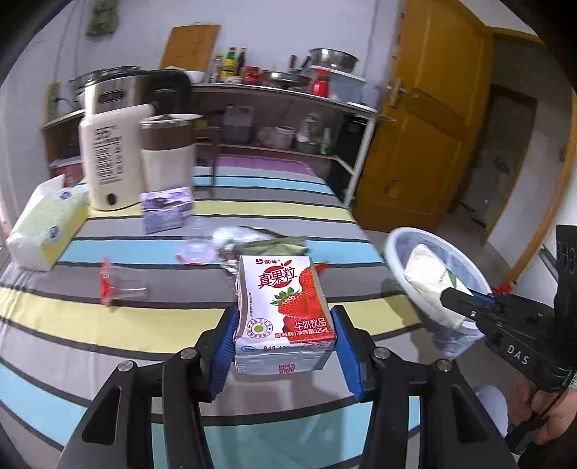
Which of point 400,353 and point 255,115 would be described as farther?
point 255,115

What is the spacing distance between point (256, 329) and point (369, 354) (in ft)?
0.186

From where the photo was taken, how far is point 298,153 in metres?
1.158

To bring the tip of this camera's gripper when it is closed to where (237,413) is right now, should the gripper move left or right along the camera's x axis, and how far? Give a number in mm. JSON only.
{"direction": "left", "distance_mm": 34}

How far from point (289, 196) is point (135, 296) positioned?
303 millimetres

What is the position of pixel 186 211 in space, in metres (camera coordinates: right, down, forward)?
(-0.127, -0.052, 0.261)

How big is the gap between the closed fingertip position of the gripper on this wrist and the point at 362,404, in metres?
0.107

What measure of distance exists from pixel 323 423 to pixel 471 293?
16.8cm

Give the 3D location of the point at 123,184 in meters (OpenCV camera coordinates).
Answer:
(-0.250, -0.104, 0.261)

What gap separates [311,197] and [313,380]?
0.329 m

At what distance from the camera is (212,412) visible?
119mm

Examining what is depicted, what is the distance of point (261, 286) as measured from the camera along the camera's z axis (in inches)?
5.12

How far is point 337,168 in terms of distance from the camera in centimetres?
128.5

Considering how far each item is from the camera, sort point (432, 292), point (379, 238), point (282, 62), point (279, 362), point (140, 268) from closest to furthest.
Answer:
point (279, 362) → point (432, 292) → point (140, 268) → point (282, 62) → point (379, 238)

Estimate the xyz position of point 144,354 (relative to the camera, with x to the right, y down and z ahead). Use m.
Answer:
(-0.114, 0.083, 0.138)

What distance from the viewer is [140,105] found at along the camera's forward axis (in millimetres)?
222

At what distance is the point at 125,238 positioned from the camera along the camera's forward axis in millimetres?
233

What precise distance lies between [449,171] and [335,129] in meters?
0.844

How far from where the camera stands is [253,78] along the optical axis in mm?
904

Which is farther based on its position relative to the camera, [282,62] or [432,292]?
[282,62]

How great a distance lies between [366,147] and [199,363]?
1.088 m

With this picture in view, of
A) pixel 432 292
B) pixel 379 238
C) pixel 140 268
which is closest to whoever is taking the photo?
pixel 432 292

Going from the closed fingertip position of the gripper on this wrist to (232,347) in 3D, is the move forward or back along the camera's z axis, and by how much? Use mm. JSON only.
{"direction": "back", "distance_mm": 33}

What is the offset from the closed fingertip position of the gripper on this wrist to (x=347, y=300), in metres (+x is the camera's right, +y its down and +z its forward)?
(0.065, 0.017, 0.096)

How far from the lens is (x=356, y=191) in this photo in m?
1.232

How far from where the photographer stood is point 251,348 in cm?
9.9

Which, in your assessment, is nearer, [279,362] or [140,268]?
[279,362]
